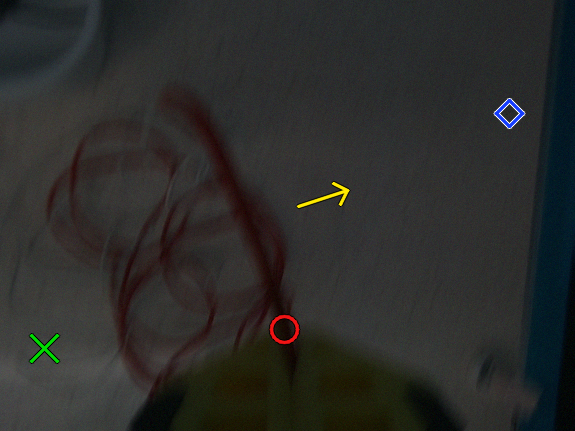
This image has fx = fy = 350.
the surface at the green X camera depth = 24.1 cm
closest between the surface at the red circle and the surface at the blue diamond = the surface at the red circle
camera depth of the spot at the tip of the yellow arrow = 29.1 cm
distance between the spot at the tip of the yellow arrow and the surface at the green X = 25.0 cm
